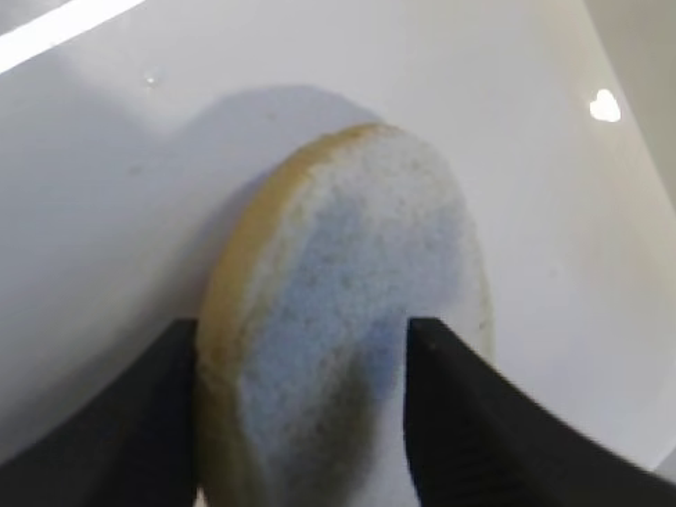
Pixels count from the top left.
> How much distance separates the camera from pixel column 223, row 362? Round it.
approx. 0.11 m
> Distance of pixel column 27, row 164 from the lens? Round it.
approx. 0.13 m
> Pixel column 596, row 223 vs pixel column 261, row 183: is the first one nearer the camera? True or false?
false
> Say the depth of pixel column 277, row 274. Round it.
approx. 0.12 m
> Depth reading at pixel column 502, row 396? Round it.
approx. 0.09 m
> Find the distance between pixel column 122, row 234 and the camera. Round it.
approx. 0.14 m
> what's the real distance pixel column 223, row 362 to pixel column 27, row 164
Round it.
approx. 0.06 m
